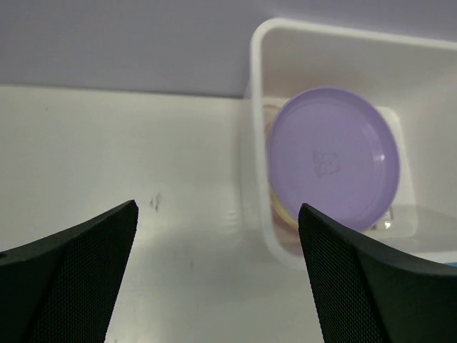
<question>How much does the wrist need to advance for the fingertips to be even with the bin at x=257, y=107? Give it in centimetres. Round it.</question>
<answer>Roughly 16 cm ahead of the tips.</answer>
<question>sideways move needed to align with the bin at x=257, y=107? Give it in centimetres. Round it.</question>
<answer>From here, 3 cm right.</answer>
